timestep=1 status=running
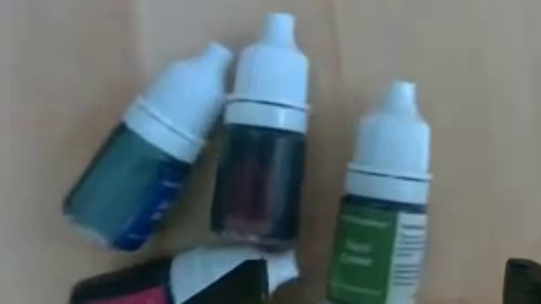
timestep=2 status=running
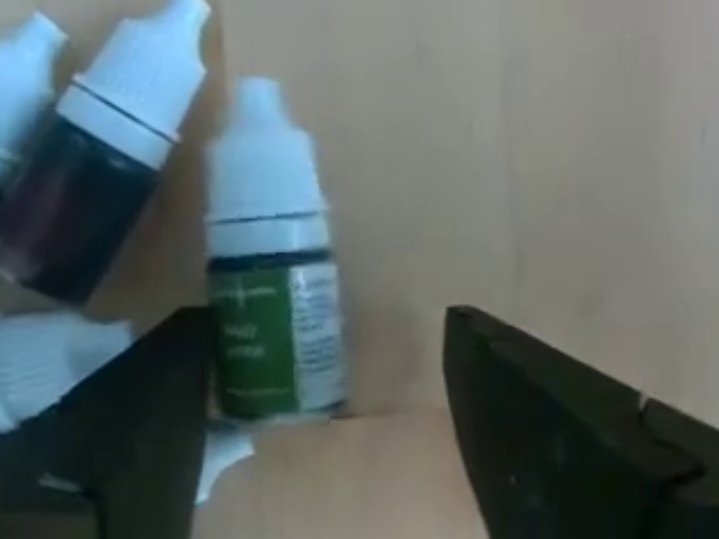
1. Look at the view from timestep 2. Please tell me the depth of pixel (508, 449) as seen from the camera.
10 cm.
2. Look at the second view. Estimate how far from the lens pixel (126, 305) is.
11 cm.
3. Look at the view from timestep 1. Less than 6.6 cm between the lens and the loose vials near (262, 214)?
No.
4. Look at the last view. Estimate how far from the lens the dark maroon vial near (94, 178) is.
10 cm.
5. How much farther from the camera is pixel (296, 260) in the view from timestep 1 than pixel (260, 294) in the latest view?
3 cm.
